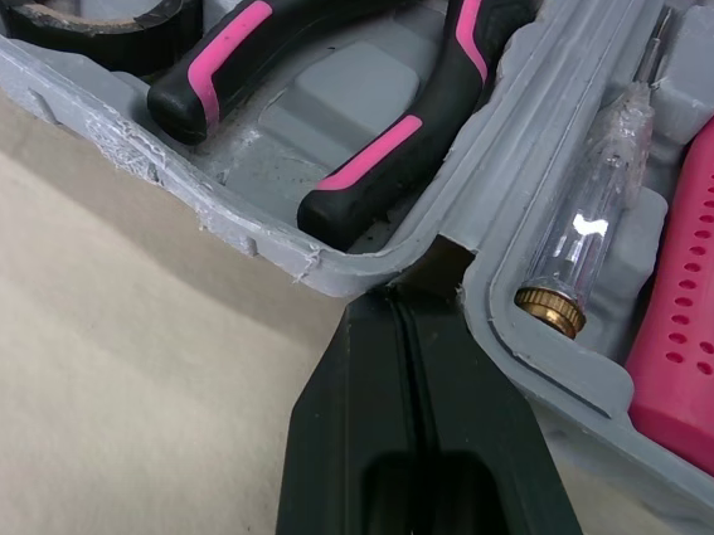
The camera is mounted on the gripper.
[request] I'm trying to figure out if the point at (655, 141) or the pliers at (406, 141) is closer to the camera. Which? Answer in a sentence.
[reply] Of the two, the point at (655, 141) and the pliers at (406, 141), the one nearest the camera is the pliers at (406, 141).
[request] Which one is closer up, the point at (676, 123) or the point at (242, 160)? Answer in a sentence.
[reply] Measured from the camera, the closer of the point at (676, 123) and the point at (242, 160) is the point at (242, 160).
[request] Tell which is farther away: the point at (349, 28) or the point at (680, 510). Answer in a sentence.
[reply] Checking the point at (349, 28) against the point at (680, 510), the farther from the camera turns out to be the point at (349, 28).
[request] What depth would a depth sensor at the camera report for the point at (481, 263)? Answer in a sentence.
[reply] The camera is separated from the point at (481, 263) by 3.5 inches.
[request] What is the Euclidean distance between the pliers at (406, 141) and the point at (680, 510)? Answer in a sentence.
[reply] The real-world distance between the pliers at (406, 141) and the point at (680, 510) is approximately 3.2 inches.
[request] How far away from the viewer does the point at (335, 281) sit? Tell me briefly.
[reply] The point at (335, 281) is at a depth of 3.5 inches.
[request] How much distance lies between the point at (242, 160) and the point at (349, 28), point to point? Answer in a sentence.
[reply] In the real scene, the point at (242, 160) and the point at (349, 28) are separated by 1.9 inches, point to point.
